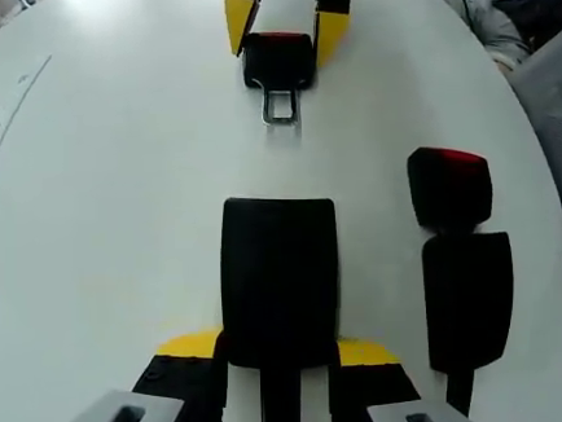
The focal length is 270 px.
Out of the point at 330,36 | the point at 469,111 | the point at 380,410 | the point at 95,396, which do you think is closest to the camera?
the point at 380,410

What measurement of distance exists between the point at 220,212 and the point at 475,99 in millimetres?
252

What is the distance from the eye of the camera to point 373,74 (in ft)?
0.643

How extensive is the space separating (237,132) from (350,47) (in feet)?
0.452

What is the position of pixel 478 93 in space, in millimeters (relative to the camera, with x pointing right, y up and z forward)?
(198, 115, 203)

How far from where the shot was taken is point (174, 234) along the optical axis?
143mm

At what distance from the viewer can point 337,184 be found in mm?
158

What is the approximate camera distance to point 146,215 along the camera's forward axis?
0.146m

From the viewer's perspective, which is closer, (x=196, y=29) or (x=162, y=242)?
(x=162, y=242)

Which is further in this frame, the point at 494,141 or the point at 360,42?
the point at 360,42

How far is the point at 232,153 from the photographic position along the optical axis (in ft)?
0.534

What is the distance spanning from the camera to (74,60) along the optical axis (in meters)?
0.204

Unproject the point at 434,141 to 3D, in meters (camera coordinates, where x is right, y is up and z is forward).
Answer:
(0.113, 0.050, 0.175)

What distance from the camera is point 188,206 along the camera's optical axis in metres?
0.150

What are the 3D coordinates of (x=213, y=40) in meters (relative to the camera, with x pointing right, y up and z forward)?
(-0.060, 0.152, 0.205)

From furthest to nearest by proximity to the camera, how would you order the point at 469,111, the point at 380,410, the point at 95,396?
1. the point at 469,111
2. the point at 95,396
3. the point at 380,410

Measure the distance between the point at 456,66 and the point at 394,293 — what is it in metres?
0.244

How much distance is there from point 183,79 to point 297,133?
0.102 meters

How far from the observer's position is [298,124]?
0.172 meters

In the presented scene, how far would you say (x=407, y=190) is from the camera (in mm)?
159

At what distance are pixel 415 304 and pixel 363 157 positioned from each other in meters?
0.095

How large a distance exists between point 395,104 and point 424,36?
142 mm
